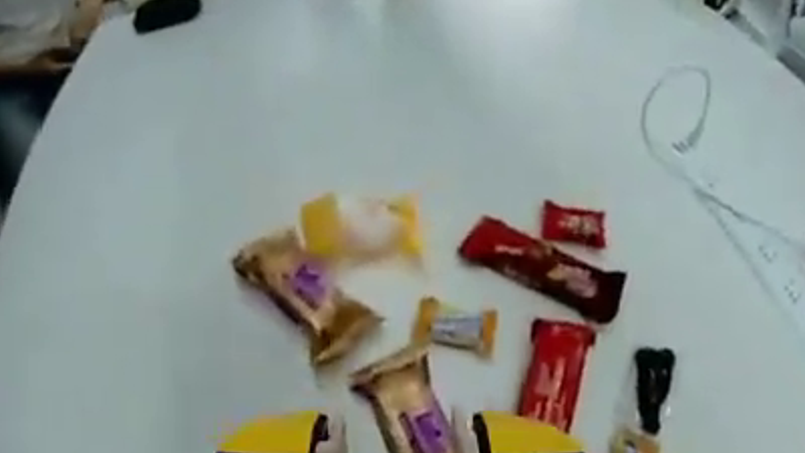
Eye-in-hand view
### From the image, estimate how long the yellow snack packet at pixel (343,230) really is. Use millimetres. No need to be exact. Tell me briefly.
It measures roughly 69 mm.

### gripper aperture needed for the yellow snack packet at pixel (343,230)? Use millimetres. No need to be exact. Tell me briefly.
The yellow snack packet at pixel (343,230): about 36 mm.

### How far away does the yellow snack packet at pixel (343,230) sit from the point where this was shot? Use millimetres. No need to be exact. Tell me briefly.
Roughly 228 mm.

